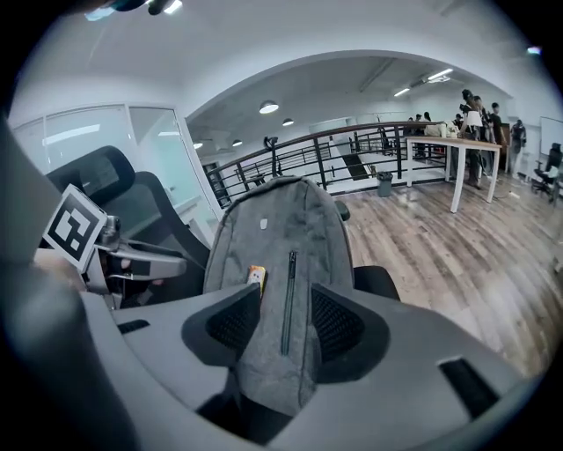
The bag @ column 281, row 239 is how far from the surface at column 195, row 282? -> 28.1cm
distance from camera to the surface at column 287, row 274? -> 22.0cm
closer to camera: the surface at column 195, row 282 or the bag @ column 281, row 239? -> the bag @ column 281, row 239
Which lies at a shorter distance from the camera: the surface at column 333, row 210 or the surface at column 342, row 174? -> the surface at column 333, row 210
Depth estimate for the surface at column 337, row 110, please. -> 450.7cm
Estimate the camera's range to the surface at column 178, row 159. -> 180.2cm
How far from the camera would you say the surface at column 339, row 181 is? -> 212.0cm
